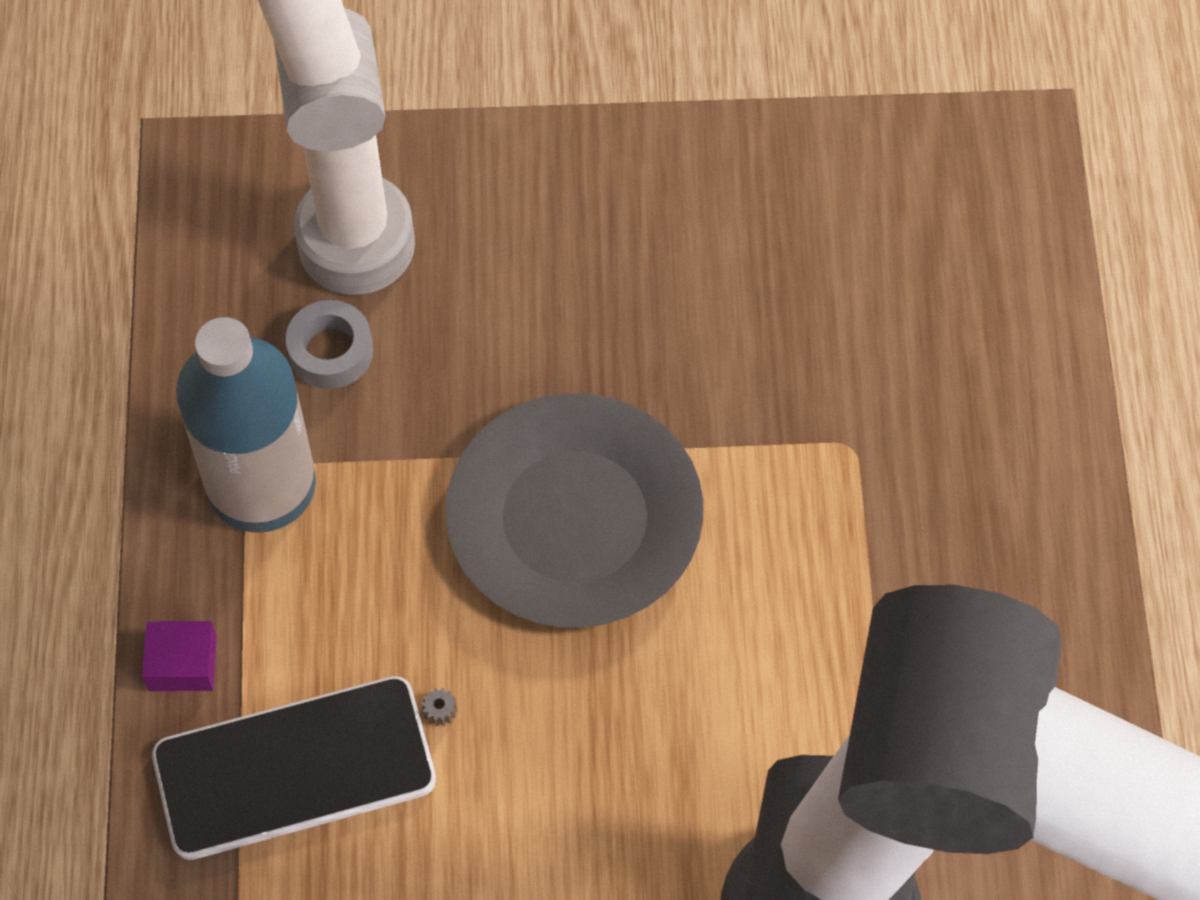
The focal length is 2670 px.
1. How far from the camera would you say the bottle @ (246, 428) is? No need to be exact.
150cm
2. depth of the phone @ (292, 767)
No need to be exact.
154cm
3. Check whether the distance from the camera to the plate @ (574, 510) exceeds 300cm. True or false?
false
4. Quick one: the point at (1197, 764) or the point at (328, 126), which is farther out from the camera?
the point at (328, 126)
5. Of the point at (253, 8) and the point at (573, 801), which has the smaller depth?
the point at (573, 801)
